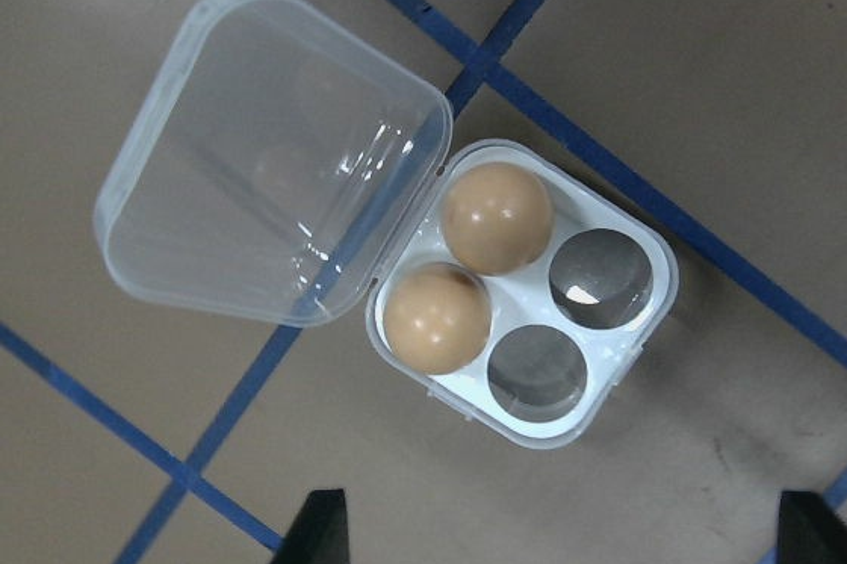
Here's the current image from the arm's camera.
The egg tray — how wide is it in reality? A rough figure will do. 4 inches.
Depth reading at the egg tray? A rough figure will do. 11 inches.
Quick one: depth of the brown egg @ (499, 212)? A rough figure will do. 10 inches.
